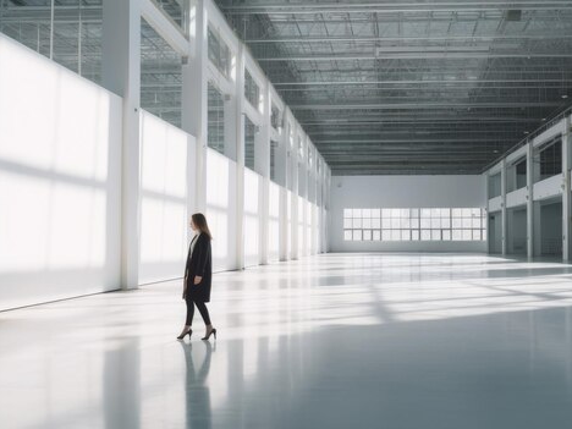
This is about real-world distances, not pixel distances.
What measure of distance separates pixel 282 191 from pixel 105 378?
37596 millimetres

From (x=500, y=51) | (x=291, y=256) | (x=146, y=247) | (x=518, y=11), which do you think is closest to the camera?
(x=146, y=247)

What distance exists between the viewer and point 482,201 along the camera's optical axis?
72.1m

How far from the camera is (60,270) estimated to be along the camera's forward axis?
49.6 ft

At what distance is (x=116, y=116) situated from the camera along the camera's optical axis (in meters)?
17.7

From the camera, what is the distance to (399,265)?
3549cm

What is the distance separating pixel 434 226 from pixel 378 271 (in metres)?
45.6

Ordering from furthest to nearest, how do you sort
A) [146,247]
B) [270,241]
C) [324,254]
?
[324,254] → [270,241] → [146,247]

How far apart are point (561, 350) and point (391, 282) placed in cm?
1336

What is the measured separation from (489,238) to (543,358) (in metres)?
64.8

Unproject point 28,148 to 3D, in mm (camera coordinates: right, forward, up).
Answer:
(-5239, 13700, 1345)

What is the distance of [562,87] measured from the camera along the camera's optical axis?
3732 centimetres

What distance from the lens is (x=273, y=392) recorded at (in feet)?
19.9

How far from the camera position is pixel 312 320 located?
11656 mm

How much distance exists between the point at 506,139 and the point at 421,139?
6.95m

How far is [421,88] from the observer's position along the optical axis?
132 feet

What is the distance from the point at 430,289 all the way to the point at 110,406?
14580mm

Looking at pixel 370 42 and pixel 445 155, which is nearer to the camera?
pixel 370 42

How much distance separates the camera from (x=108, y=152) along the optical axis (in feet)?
56.9

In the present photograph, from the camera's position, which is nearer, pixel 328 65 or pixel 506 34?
pixel 506 34

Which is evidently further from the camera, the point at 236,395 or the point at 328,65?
the point at 328,65

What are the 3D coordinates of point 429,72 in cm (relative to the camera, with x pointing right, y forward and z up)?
(801, 3697, 791)

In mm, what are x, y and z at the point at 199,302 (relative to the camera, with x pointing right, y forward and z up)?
(-1180, 9164, -1207)
